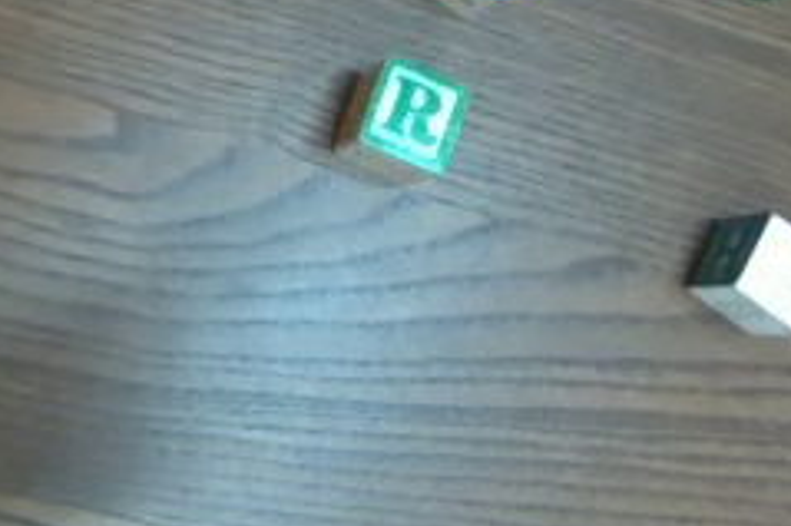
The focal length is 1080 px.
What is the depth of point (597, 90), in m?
0.382
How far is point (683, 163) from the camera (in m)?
0.386
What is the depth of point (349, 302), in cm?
35.4
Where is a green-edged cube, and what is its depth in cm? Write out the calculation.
Location: (398, 130)
Edges: (381, 178), (425, 67)
Apparent span = sqrt((425 - 381)^2 + (178 - 67)^2) = 119 px
True span ≈ 3.7 cm
Distance from the camera = focal length * true span / apparent span = 1080 * 3.7 / 119 = 33.6 cm
